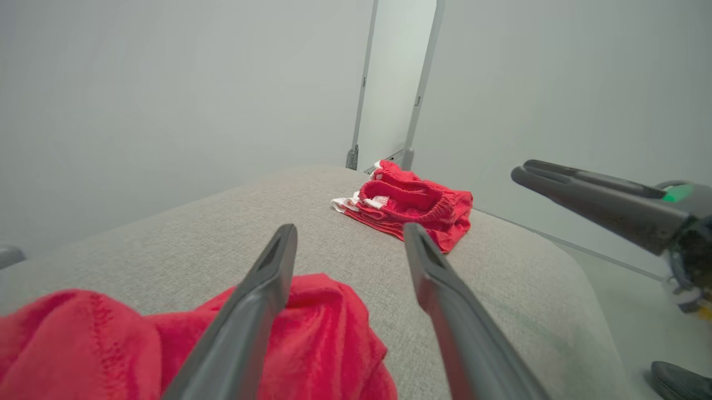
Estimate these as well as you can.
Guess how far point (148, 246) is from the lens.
25.9 centimetres.
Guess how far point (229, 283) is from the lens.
22.8 centimetres.
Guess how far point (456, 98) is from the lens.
102.4 centimetres.
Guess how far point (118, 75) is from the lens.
43.7 centimetres.
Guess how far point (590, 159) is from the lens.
91.2 centimetres.
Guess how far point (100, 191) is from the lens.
47.6 centimetres.
